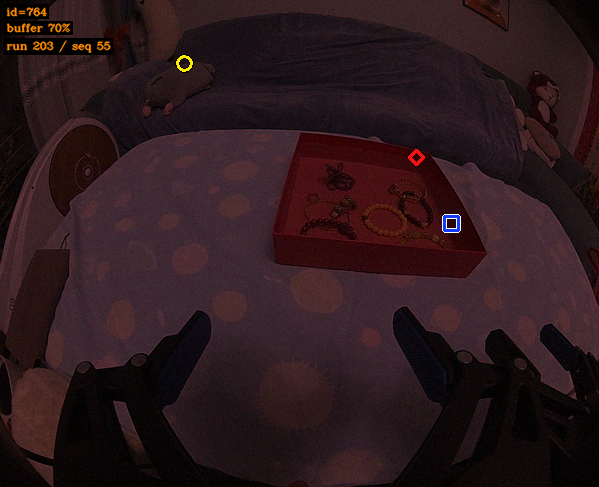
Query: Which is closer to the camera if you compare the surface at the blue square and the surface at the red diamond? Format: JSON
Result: {"estimate": "surface at the blue square"}
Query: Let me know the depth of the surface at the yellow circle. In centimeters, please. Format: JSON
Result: {"estimate_cm": 101.1}
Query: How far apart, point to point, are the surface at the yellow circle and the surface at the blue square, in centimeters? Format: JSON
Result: {"estimate_cm": 166.6}
